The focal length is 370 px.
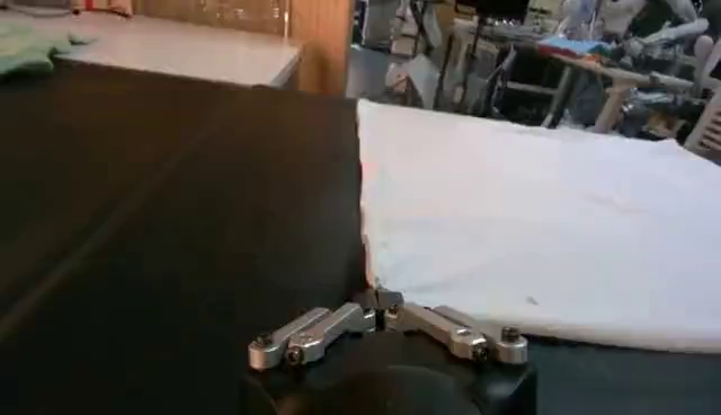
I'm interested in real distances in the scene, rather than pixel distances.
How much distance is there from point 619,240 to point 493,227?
0.12 metres

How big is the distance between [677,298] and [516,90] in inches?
161.41

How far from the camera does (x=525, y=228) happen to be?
35.1 centimetres

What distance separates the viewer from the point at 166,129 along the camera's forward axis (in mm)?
439

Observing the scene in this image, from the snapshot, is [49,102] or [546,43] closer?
[49,102]

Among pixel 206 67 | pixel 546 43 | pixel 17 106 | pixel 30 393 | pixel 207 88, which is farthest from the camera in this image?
pixel 546 43

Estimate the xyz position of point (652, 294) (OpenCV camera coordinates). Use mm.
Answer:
(229, 68, 286)

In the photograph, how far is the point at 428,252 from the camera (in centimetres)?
29.5

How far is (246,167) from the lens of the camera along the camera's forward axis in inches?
15.19

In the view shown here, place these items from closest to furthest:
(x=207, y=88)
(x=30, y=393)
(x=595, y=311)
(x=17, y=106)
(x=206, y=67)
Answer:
(x=30, y=393), (x=595, y=311), (x=17, y=106), (x=207, y=88), (x=206, y=67)

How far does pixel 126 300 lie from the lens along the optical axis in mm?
225

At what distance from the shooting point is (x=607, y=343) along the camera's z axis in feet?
0.80

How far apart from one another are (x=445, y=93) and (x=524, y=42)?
1.36m

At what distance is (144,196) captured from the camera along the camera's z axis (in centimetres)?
31.8

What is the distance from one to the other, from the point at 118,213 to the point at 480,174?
37.0 centimetres

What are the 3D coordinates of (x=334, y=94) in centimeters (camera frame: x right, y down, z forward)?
(-7.0, -33.3, 109.2)

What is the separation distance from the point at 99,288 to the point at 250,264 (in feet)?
0.30

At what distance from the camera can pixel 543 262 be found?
1.001 feet

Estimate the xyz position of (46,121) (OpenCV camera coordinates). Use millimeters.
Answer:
(-349, -97, 415)

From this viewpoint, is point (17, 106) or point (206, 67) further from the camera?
point (206, 67)

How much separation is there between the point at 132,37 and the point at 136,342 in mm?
863

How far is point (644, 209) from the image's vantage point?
0.42 metres

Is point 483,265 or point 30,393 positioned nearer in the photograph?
point 30,393
